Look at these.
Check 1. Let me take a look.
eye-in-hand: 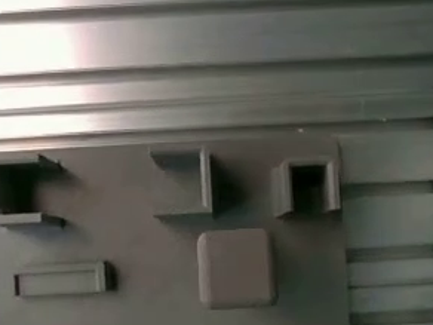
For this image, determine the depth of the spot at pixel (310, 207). The scene depth at the spot at pixel (310, 207) is 345 mm.
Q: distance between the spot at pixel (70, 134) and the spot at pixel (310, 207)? The spot at pixel (310, 207) lies at a distance from the spot at pixel (70, 134) of about 154 mm.
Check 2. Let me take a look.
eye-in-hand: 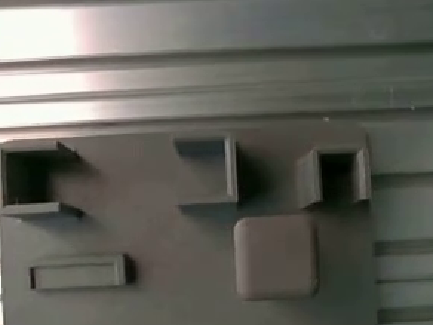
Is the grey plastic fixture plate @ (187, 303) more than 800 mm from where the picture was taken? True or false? false
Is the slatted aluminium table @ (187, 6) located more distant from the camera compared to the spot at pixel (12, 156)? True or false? true
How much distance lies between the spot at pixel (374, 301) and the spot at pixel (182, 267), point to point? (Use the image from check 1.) Between the spot at pixel (374, 301) and the spot at pixel (182, 267), the distance is 119 mm.
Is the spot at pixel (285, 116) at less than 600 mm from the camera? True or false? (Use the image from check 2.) true
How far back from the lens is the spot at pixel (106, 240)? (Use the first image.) The distance from the camera to the spot at pixel (106, 240) comes out to 353 mm.
